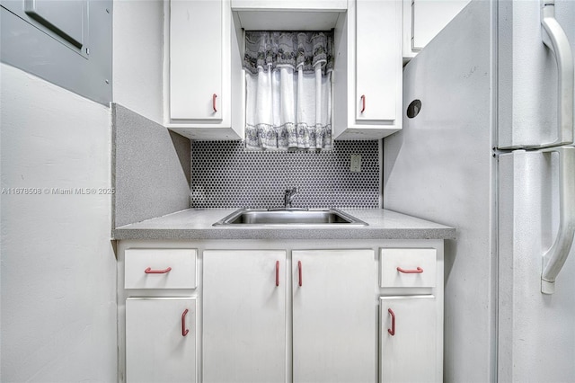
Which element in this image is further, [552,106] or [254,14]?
[254,14]

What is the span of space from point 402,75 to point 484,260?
1.04 m

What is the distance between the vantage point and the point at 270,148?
5.54ft

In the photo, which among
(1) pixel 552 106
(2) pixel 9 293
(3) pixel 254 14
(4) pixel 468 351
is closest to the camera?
(2) pixel 9 293

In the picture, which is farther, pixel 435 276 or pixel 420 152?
pixel 420 152

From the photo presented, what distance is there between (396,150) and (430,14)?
761 mm

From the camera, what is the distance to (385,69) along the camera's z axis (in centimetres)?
134

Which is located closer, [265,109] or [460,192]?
[460,192]

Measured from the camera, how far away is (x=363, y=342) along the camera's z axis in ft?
3.31

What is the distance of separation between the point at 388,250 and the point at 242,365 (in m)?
0.79

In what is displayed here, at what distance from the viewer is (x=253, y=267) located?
1.00 meters

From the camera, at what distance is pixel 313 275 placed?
100cm

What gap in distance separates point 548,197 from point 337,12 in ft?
4.41

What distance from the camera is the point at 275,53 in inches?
65.5

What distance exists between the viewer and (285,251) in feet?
3.32

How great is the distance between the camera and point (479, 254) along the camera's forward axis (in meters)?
0.91

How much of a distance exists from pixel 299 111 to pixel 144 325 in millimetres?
1467

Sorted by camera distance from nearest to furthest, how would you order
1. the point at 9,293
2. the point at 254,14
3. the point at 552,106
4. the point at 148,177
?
the point at 9,293, the point at 552,106, the point at 148,177, the point at 254,14

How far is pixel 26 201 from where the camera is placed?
2.10 ft

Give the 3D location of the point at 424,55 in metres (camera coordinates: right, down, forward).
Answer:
(0.71, -0.70, 1.23)

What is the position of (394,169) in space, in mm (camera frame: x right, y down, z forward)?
(700, -144, 1552)

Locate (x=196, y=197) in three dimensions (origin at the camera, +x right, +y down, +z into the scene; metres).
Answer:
(-0.66, 0.04, 1.71)

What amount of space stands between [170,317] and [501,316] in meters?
1.25
